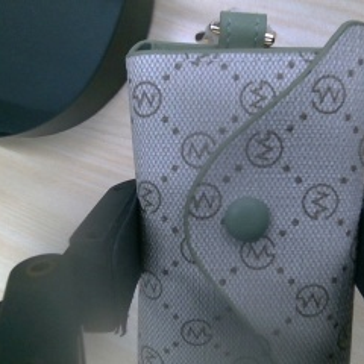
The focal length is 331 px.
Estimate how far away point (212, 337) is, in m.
0.080
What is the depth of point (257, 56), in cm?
6.7
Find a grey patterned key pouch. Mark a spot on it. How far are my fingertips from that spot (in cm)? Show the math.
Where the fingertips would meet: at (236, 200), depth ≈ 11.2 cm
Grey patterned key pouch: at (252, 205), depth ≈ 7.2 cm
Forward = object depth - fingertip depth = 7.2 - 11.2 = -4.0 cm
Right of the fingertips ≈ 0.0 cm
Down from the fingertips ≈ -0.1 cm
Straight-line distance = √(forward² + right² + down²) = √((-4.0)² + 0.0² + (-0.1)²) = 4.0 cm
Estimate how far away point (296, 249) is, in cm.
7.4
